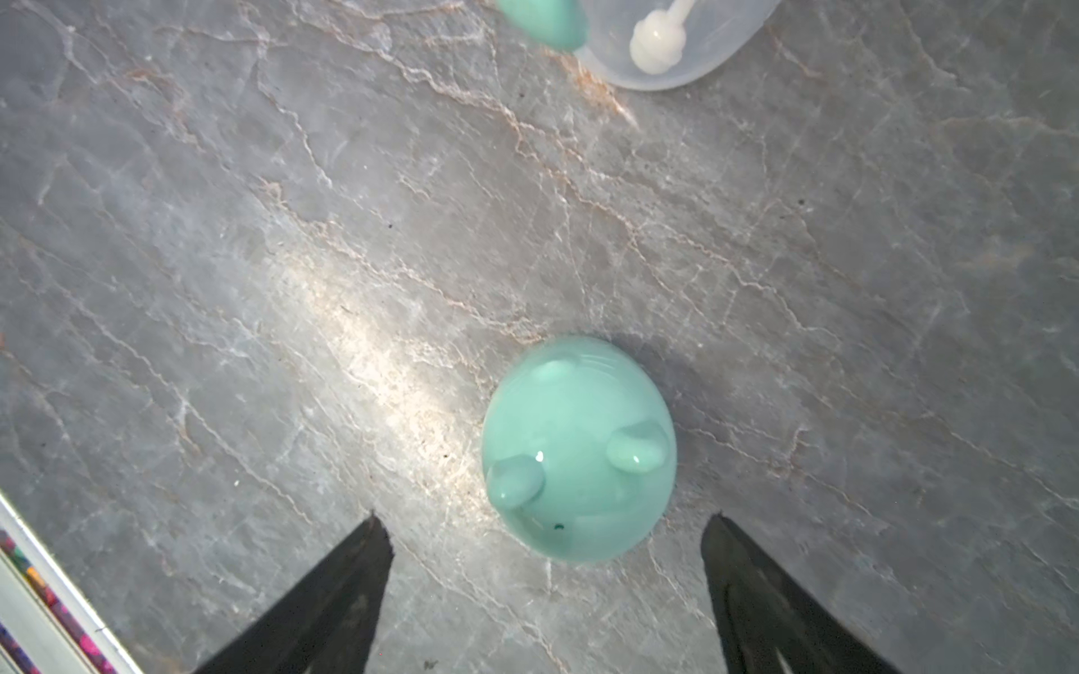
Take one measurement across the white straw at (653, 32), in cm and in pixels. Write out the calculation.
True size ≈ 1.9 cm
Opposite edges: (633, 28), (686, 40)
Size in the image = sqrt((686 - 633)^2 + (40 - 28)^2) = 54 px
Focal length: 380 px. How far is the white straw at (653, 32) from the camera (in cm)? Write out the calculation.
Depth = focal length * true size / size in the image = 380 * 1.9 / 54 = 13.4 cm
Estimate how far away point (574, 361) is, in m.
0.113
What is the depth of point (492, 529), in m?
0.154
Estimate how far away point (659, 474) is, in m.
0.106
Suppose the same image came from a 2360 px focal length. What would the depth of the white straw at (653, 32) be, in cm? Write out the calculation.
Depth = focal length * true size / size in the image = 2360 * 1.9 / 54 = 83.0 cm
